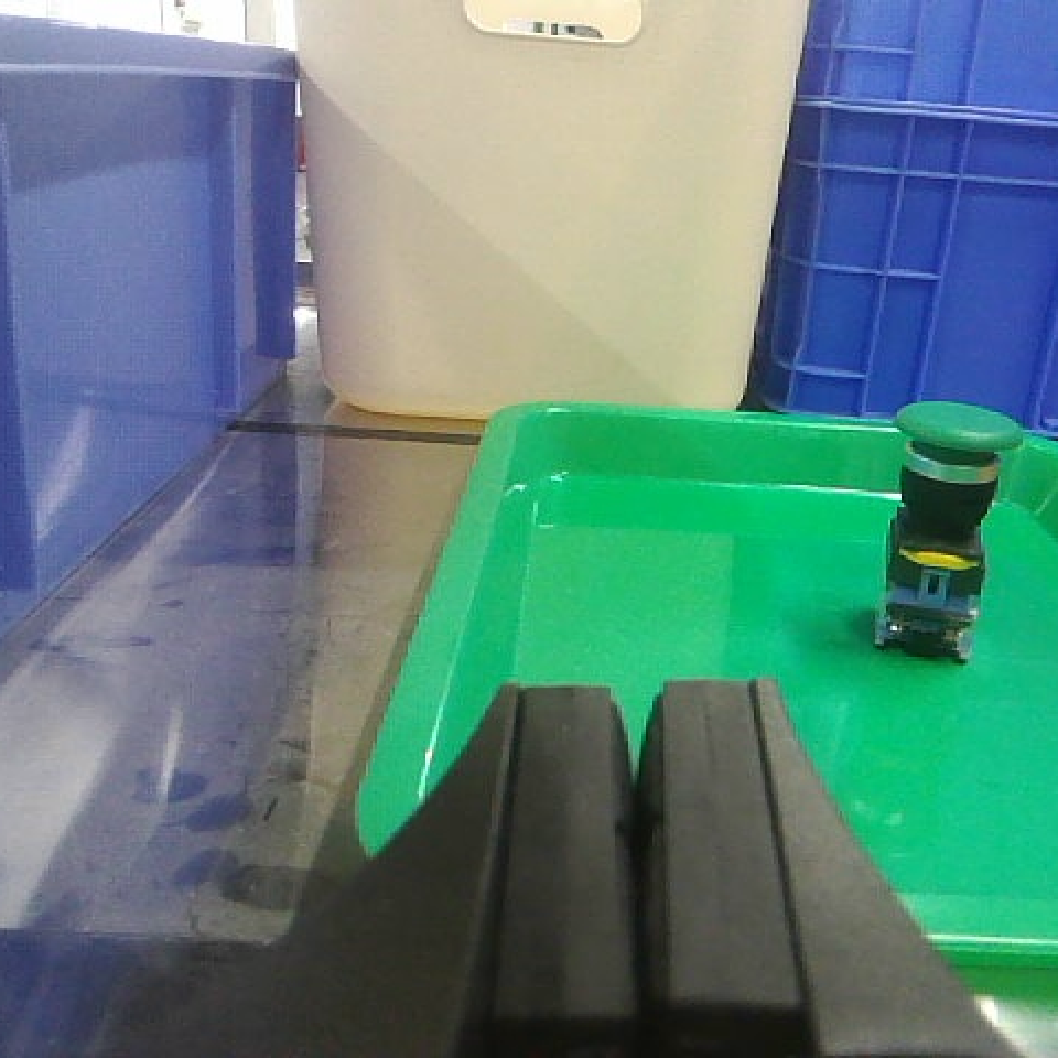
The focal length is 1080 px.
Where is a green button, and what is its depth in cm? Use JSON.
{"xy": [946, 424], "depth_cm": 32.6}
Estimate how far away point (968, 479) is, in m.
0.324
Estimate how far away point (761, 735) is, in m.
0.097
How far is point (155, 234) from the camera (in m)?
0.386
